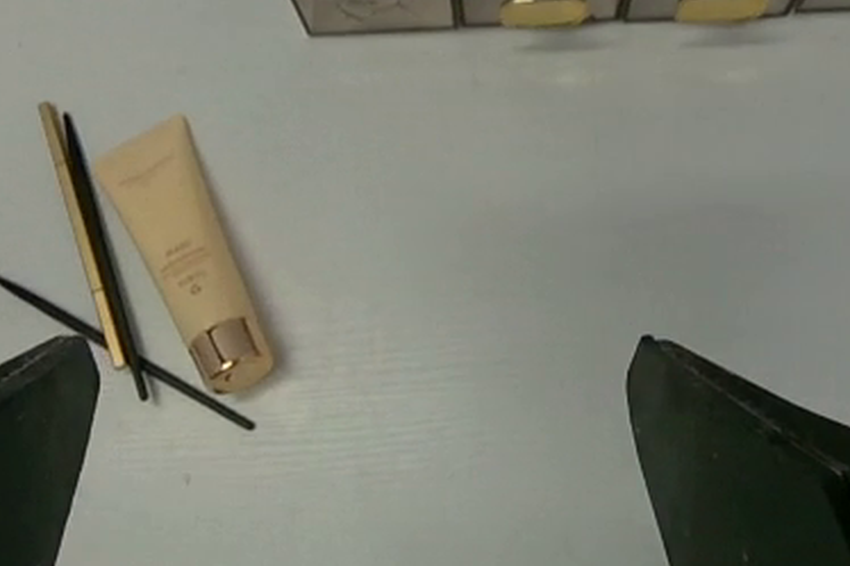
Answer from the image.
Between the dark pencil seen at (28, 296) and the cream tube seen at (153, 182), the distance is 3 in.
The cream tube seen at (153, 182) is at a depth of 17 in.
